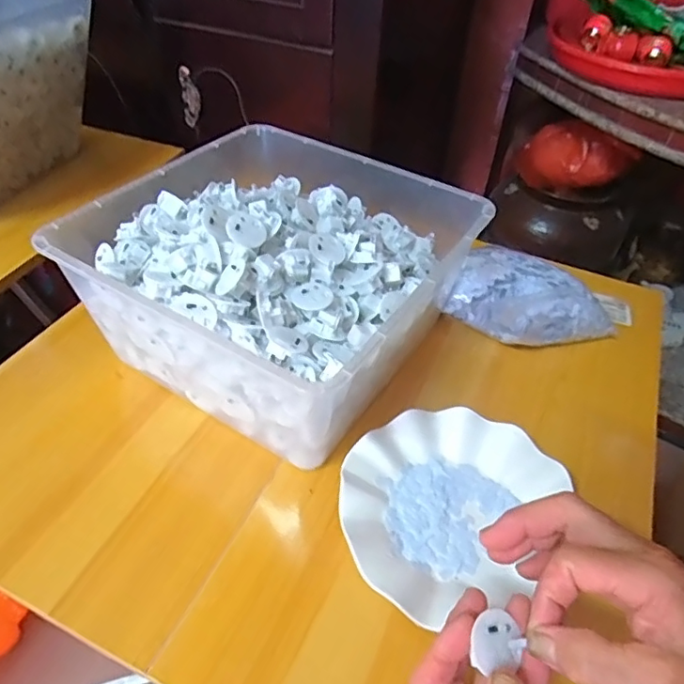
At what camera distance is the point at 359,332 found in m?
0.413

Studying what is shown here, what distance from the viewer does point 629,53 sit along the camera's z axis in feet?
3.028

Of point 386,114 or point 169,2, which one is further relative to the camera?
point 386,114

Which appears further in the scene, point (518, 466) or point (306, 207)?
point (306, 207)

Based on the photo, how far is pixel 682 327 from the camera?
1248mm

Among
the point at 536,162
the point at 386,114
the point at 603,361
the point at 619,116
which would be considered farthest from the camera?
the point at 386,114

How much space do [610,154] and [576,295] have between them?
65.9 cm

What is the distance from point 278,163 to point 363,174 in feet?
0.356

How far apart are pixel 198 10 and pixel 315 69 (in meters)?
0.192

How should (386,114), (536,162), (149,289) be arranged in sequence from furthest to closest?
1. (386,114)
2. (536,162)
3. (149,289)

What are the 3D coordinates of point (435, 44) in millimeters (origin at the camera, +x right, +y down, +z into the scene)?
(202, -642, 1177)

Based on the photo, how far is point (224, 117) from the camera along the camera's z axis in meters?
0.874

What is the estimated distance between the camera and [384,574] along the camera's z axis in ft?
1.263

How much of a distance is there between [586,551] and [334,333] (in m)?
0.222

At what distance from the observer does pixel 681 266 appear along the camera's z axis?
1338 millimetres

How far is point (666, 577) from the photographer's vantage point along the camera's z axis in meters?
0.256

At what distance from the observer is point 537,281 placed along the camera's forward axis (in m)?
0.587

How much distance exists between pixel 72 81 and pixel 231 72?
0.222 metres

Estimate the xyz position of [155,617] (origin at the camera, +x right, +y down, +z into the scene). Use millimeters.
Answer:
(-128, 189, 374)

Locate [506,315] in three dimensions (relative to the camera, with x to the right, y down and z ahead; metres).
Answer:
(0.172, -0.028, 0.568)

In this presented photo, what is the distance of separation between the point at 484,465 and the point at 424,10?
102.0 cm

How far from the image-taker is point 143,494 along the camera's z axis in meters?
0.445
